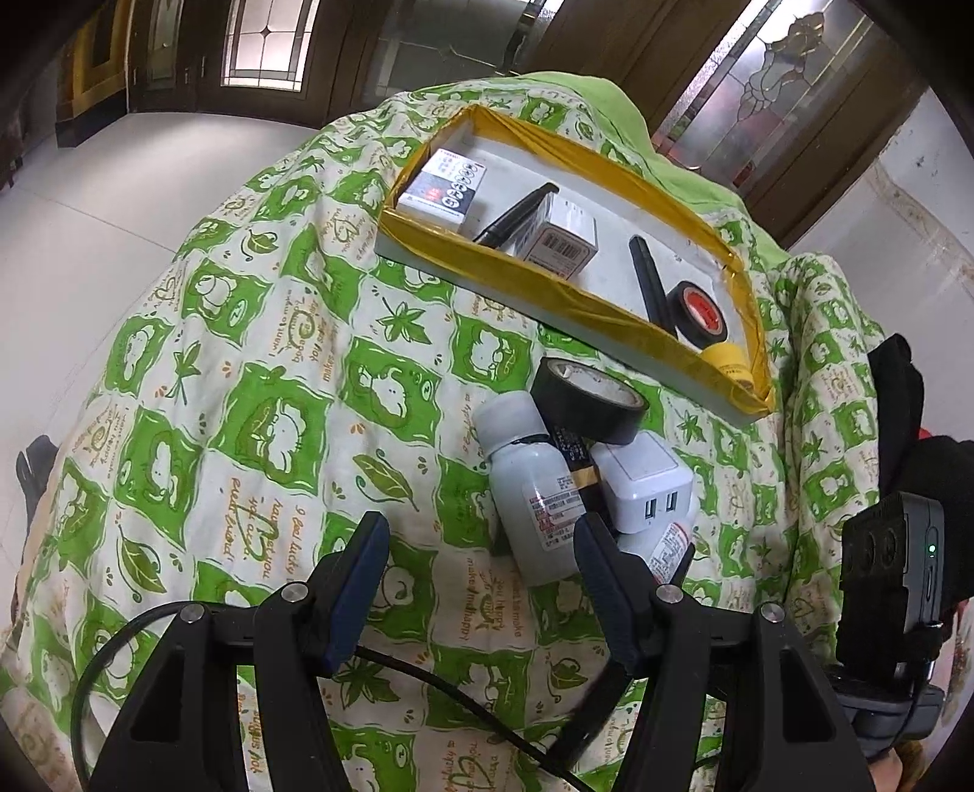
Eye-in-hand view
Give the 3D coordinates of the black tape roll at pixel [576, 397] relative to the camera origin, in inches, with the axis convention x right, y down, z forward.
(1.6, -0.4, 6.1)

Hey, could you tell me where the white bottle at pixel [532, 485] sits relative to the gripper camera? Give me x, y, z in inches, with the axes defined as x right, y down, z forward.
(0.8, 1.0, 5.5)

